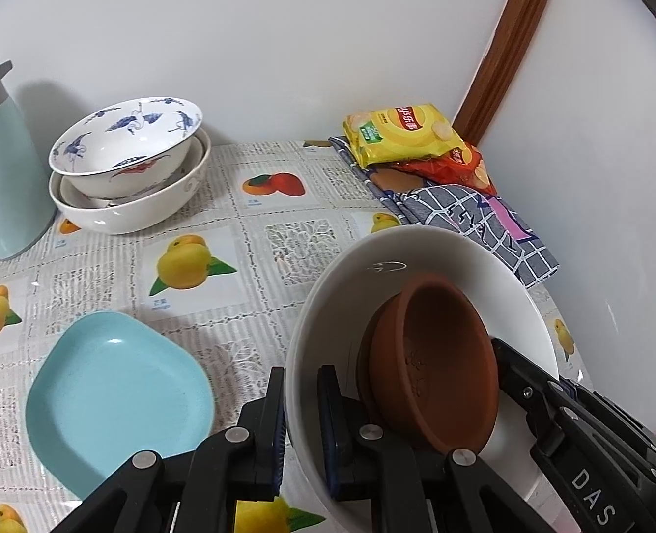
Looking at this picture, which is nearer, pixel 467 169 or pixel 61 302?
pixel 61 302

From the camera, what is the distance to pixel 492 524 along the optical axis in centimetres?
4.5

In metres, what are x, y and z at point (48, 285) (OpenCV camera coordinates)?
(-0.286, 0.009, 0.213)

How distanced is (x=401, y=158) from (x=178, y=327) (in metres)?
0.38

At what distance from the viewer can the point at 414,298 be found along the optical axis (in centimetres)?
10.7

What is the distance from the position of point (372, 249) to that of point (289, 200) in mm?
281

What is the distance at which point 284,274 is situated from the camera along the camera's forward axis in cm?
30.1

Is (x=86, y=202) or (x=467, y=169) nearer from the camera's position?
(x=86, y=202)

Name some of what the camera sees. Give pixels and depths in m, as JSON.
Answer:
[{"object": "folded checked cloth", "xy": [478, 218], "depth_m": 0.412}, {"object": "large white bowl", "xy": [410, 262], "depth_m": 0.126}, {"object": "light blue plate", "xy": [120, 390], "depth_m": 0.176}, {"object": "brown clay dish", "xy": [434, 360], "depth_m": 0.125}]

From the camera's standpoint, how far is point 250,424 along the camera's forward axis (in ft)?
0.25

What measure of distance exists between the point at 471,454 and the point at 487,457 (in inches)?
2.69

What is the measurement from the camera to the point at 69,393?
15.5cm

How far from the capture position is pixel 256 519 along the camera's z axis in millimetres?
158

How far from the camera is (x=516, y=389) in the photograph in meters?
0.11

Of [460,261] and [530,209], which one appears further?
[530,209]

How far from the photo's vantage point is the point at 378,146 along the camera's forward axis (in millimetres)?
416

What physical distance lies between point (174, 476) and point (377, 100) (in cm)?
58.9

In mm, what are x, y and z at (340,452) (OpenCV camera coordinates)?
(4, 48, 67)
